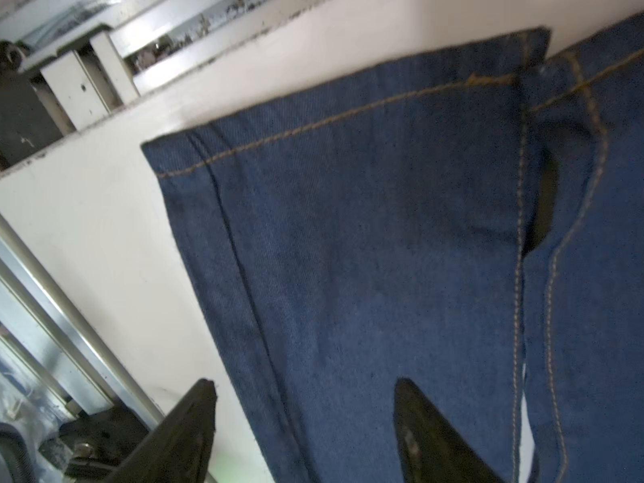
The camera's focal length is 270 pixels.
How far is point column 532, row 368 from where the picture was taken? Answer in millimeters. Number only. 168
So how far away from us is point column 484, row 175 in this picture? Answer in millimeters. Number only. 127
Check the photo: how much farther is point column 242, row 419 than point column 535, row 302? Answer in millimeters. Number only. 30
camera to point column 300, row 203 distance pls
Answer in millimeters. Number only. 128
So how far away from us is point column 443, row 149 in this picture? Answer in millimeters. Number only. 123
Point column 224, row 442 — depth? Answer in millimeters. Number only. 190
